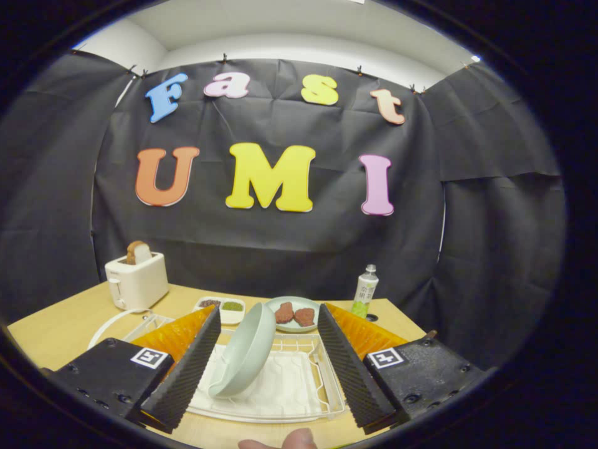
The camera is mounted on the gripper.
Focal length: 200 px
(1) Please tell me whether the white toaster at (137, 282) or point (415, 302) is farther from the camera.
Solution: point (415, 302)
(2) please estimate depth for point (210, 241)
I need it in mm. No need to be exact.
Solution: 758
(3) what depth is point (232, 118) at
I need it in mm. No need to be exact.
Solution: 737
